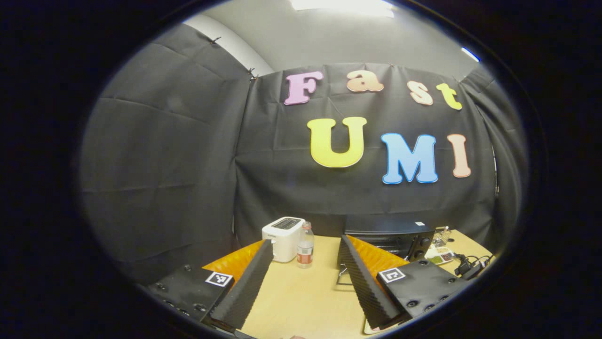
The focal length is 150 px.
Between pixel (318,254) and pixel (311,262), the one more in the foreground is pixel (311,262).
Pixel (374,161) lies at a distance from pixel (332,258) of about 25 in.
The scene depth at pixel (374,161) is 31 in.
The camera's distance to pixel (376,125) is greater than its distance to pixel (332,258) by 9 in.
The distance from the camera to pixel (401,86) is 30 in.
Pixel (417,188) is at a depth of 27 in.
The direct distance between pixel (376,125) and pixel (318,254) works out to 34 in.
